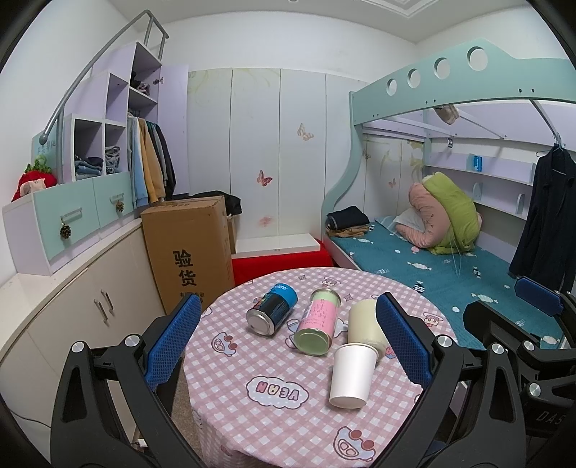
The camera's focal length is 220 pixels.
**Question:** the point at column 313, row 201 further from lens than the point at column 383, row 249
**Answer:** yep

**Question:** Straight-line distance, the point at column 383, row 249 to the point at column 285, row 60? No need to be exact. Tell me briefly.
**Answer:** ~1.7 m

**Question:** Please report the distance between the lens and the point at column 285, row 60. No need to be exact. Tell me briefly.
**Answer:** 1.5 m, roughly.

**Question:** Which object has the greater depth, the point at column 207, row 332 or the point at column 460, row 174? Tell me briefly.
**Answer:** It would be the point at column 460, row 174.

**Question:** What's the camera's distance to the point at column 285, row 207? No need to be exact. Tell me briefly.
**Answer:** I'd estimate 1.8 m.

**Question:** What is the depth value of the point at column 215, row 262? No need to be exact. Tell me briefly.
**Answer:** Roughly 1.1 m.

